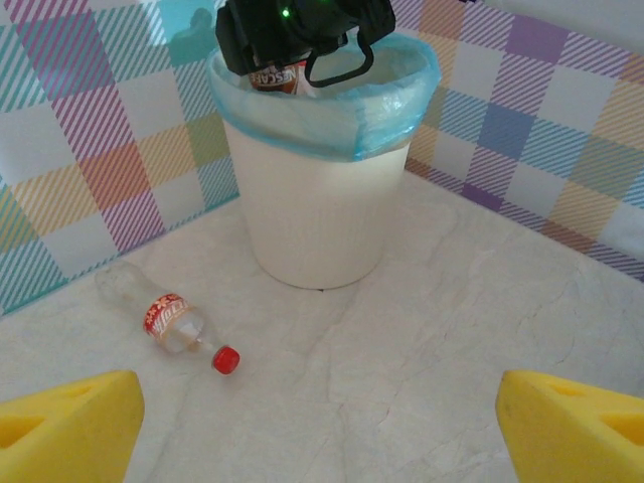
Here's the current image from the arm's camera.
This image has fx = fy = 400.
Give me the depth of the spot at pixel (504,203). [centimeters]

80.0 cm

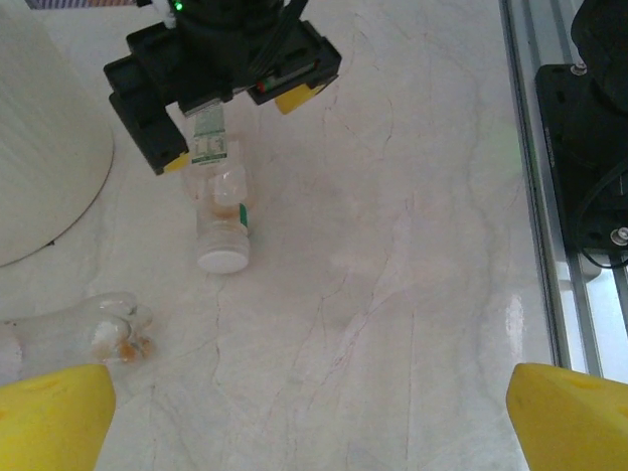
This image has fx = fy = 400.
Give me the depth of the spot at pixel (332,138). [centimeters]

38.5 cm

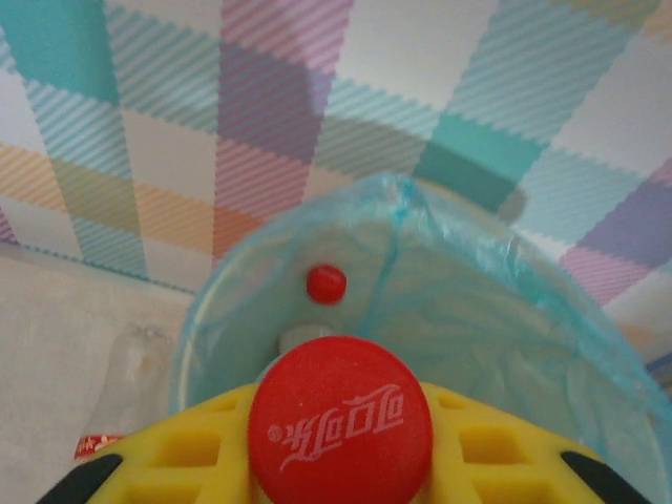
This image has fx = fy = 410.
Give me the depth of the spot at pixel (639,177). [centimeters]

32.9 cm

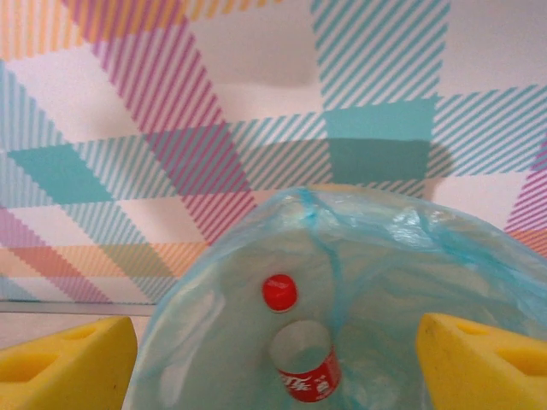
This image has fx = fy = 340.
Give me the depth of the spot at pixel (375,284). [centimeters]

29.7 cm

